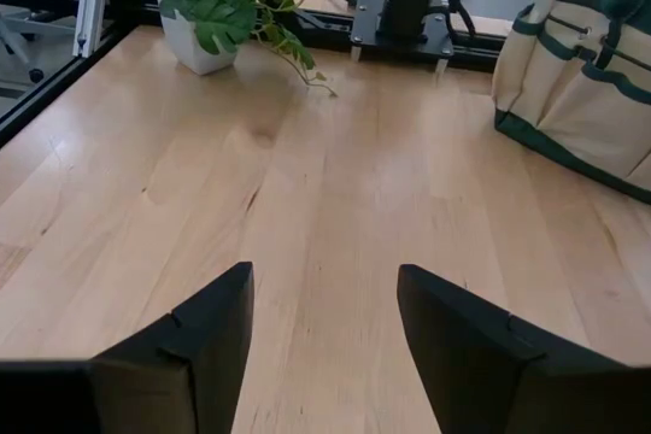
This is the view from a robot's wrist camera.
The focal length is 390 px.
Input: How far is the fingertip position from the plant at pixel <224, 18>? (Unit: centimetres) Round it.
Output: The fingertips are 31 centimetres from the plant at pixel <224, 18>.
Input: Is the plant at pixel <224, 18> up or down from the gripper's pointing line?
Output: To aim directly at the plant at pixel <224, 18>, the end effector must shift, in its own frame, up.
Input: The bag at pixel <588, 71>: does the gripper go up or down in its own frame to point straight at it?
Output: To aim directly at the bag at pixel <588, 71>, the end effector must shift, in its own frame, up.
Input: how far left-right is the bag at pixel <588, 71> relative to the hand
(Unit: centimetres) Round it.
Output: It comes to 22 centimetres to the right.
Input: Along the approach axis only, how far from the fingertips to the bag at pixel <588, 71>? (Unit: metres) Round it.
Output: 0.23 metres or so.
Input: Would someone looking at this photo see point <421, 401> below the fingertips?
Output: Yes.
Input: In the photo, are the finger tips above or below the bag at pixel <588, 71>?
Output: In the photo, the finger tips are below the bag at pixel <588, 71>.
